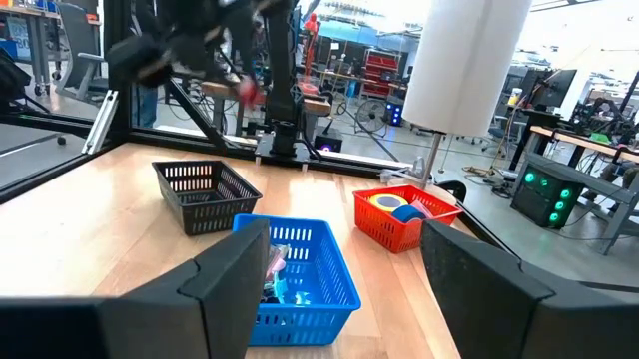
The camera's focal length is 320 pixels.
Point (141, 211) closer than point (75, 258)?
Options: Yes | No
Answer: No
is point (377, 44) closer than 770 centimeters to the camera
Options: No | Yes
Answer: Yes
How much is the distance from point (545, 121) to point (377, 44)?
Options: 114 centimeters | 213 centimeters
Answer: 213 centimeters
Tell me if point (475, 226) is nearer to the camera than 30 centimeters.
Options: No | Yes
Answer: No
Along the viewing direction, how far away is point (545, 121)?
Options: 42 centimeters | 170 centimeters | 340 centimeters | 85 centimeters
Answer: 340 centimeters
